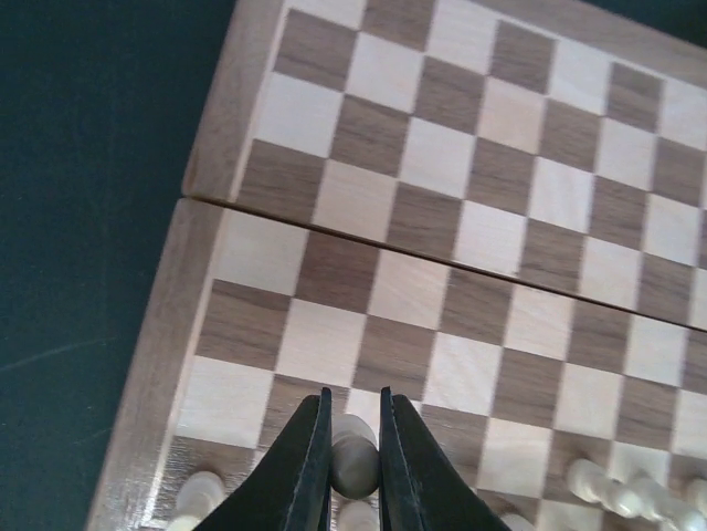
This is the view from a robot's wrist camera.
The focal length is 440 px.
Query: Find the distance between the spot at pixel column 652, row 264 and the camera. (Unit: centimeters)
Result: Approximately 20.2 cm
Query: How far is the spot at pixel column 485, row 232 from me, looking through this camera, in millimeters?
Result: Approximately 188 mm
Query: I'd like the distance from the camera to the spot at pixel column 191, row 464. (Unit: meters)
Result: Approximately 0.159 m
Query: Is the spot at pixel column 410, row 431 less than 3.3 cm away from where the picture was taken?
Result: No
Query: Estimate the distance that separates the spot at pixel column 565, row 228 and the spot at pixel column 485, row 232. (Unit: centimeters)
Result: Approximately 3.9 cm
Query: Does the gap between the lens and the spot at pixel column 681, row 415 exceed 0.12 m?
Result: Yes
